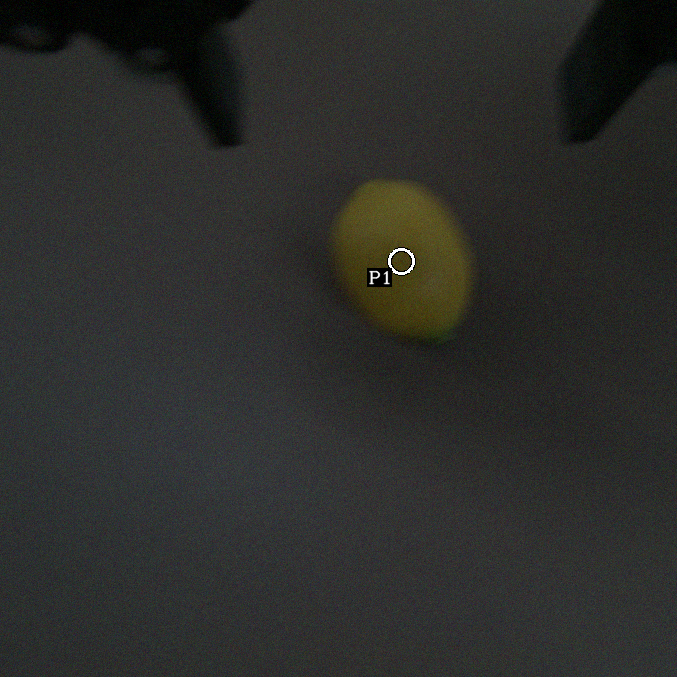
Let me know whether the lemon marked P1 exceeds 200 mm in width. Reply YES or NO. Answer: NO
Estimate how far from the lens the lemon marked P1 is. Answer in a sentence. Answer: The lemon marked P1 lies at roughly 263 mm from the camera.
